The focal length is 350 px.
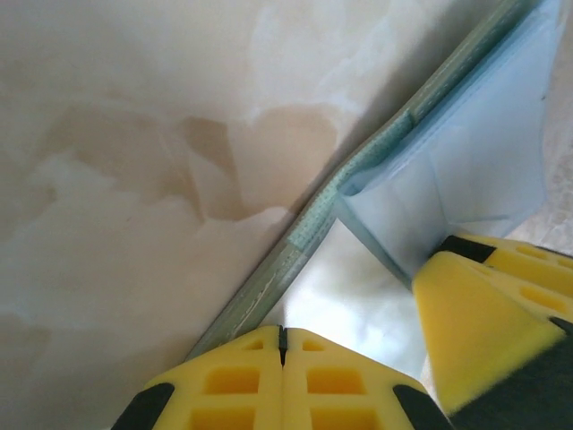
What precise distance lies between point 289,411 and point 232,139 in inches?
1.95

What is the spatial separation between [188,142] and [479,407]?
8.9 cm

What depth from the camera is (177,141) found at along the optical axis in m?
0.063

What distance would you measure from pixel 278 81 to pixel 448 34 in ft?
0.196

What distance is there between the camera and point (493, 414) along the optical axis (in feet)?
0.266

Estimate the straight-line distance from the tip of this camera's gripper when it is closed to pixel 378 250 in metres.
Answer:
0.042

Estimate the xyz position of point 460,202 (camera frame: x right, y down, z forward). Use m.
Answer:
(0.067, -0.006, 0.130)

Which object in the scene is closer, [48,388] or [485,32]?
[48,388]

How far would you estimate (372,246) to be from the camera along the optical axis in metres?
0.109

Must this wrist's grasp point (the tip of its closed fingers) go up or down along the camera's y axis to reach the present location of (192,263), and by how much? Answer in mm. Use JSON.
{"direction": "up", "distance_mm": 24}

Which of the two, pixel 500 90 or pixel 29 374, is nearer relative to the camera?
pixel 29 374

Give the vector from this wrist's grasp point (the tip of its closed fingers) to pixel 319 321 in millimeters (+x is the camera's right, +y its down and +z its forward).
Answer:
(11, -2, 15)

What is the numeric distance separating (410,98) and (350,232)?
1.63 inches

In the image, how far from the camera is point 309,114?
7.9cm

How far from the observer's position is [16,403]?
0.209 ft

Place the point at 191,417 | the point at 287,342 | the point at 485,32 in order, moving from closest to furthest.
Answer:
the point at 191,417 < the point at 287,342 < the point at 485,32

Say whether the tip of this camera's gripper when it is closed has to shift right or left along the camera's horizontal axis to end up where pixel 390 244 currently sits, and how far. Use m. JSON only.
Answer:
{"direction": "right", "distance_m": 0.034}

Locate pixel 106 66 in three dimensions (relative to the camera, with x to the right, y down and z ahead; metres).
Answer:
(-0.026, -0.023, 0.052)

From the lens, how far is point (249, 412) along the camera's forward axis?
56mm

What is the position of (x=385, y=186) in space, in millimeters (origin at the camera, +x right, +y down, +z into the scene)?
(29, -9, 97)

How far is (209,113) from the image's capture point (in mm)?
65

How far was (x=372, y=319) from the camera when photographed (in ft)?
0.407

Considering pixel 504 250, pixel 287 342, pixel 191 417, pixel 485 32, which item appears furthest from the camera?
pixel 504 250

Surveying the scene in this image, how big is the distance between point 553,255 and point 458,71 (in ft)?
0.250

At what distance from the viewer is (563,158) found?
21.2 cm

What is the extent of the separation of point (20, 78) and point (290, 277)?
0.070 meters
